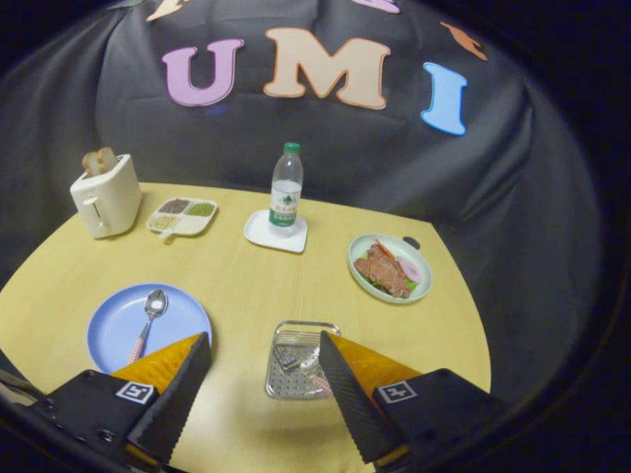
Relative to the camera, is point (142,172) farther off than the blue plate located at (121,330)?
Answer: yep
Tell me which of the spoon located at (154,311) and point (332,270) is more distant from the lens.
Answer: Of the spoon located at (154,311) and point (332,270), the one farther from the camera is point (332,270).
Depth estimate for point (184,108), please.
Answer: Seen from the camera, point (184,108) lies at a depth of 0.504 m.
